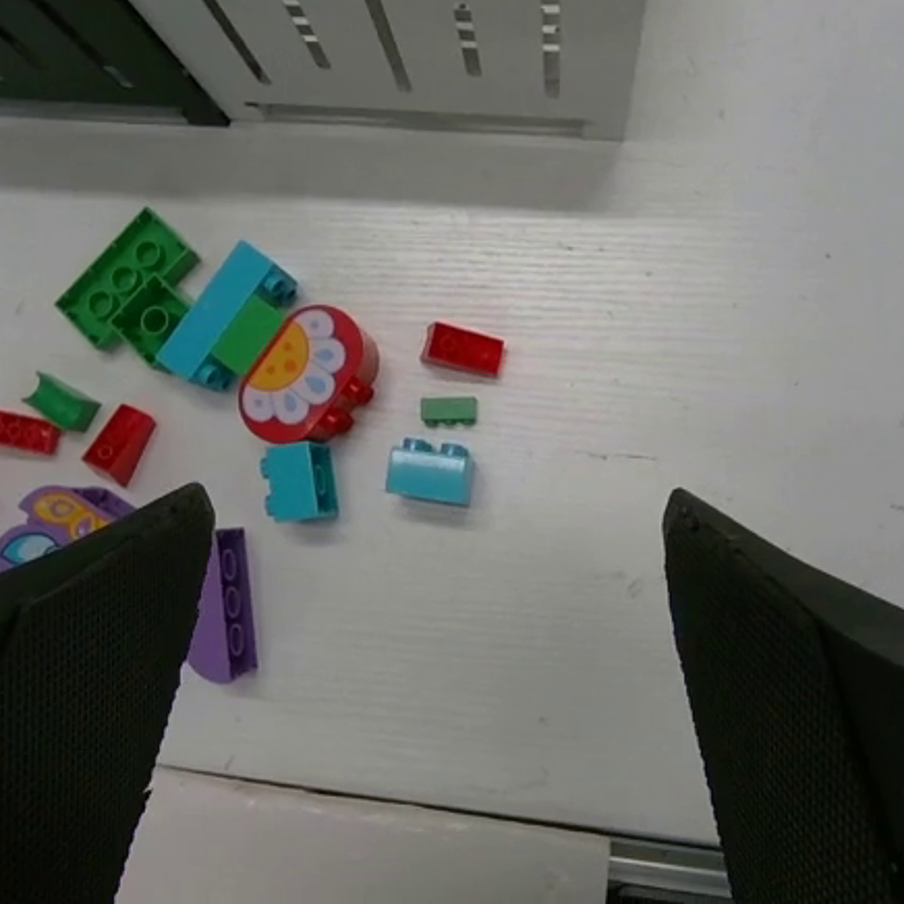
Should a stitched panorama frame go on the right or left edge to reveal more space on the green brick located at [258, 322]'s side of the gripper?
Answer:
left
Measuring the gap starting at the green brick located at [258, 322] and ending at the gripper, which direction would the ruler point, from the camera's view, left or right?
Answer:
right
